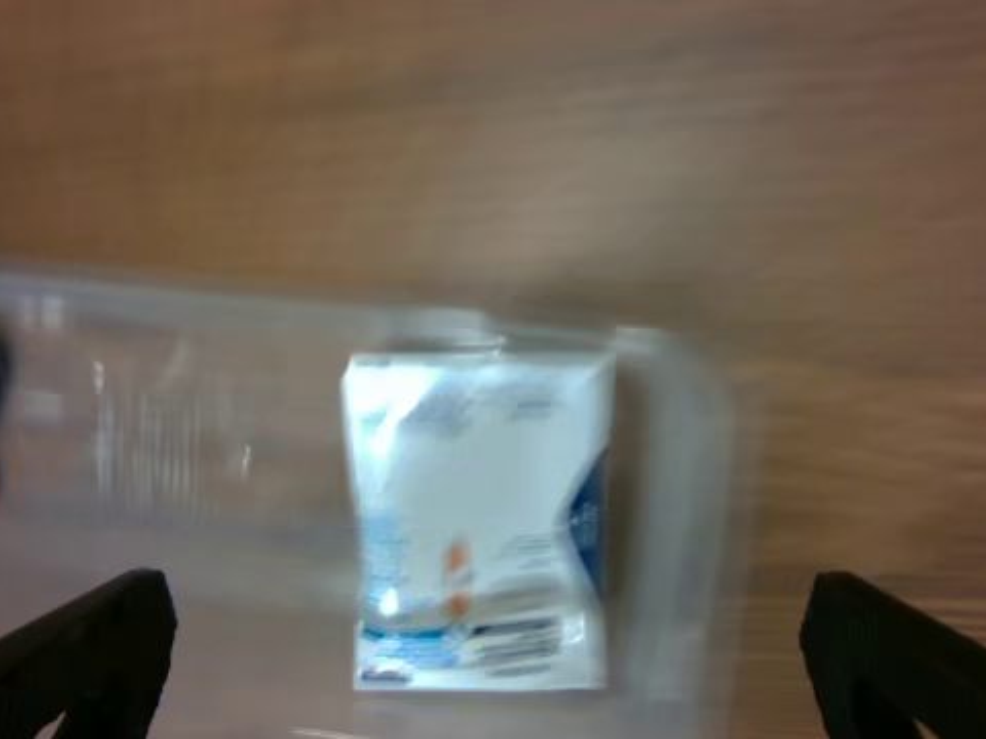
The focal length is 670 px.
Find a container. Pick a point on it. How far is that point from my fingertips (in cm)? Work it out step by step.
Where the fingertips would meet: at (477, 611), depth ~ 9.5 cm
Container: at (167, 444), depth ~ 26.8 cm
Forward = object depth - fingertip depth = 26.8 - 9.5 = 17.3 cm
Right of the fingertips ~ -12.5 cm
Down from the fingertips ~ -0.3 cm
Total distance = sqrt(forward**2 + right**2 + down**2) = sqrt(17.3**2 + (-12.5)**2 + (-0.3)**2) = 21.3 cm
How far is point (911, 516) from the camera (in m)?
0.239
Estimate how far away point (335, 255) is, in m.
0.253
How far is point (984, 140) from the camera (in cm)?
22.5
